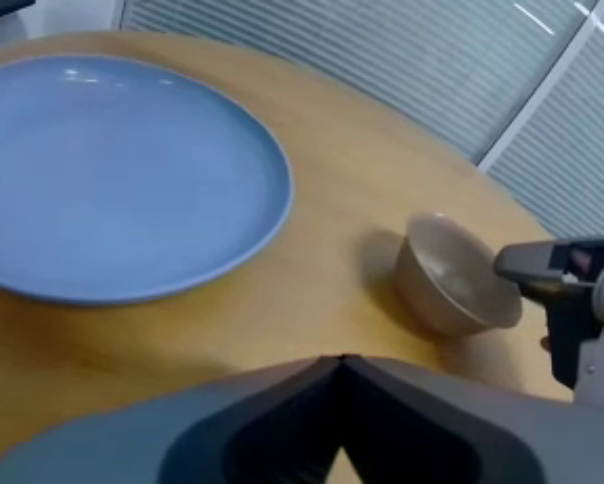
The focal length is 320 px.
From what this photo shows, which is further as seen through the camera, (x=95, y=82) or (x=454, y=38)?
(x=454, y=38)

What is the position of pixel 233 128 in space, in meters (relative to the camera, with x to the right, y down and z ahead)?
(-0.062, -0.099, 0.267)

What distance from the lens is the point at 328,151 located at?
14.11 inches

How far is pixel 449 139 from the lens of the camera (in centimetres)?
72.6

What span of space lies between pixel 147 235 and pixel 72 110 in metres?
0.146

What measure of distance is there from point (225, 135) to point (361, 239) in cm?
15.0

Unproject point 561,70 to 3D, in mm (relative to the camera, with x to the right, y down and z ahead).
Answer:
(611, -400, 537)

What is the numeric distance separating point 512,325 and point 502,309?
25mm

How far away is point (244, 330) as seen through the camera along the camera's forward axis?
173mm

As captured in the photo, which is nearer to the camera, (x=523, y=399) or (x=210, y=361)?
(x=523, y=399)

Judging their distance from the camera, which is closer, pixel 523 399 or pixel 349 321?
pixel 523 399

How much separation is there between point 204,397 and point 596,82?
0.966m

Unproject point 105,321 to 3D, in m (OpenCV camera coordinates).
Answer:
(-0.096, 0.040, 0.144)

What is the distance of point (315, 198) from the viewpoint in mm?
284

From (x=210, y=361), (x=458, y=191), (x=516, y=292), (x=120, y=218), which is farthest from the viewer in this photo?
(x=458, y=191)

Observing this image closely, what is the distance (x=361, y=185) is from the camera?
335 millimetres

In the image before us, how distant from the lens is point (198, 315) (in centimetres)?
16.8

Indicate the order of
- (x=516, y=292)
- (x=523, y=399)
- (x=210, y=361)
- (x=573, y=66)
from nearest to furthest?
(x=523, y=399), (x=210, y=361), (x=516, y=292), (x=573, y=66)

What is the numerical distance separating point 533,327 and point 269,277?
11.41 inches

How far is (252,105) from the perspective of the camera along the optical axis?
0.363 metres

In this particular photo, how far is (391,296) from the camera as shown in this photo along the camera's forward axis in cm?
23.5

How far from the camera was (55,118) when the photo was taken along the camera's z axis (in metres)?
0.207

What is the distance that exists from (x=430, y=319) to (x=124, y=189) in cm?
22.4
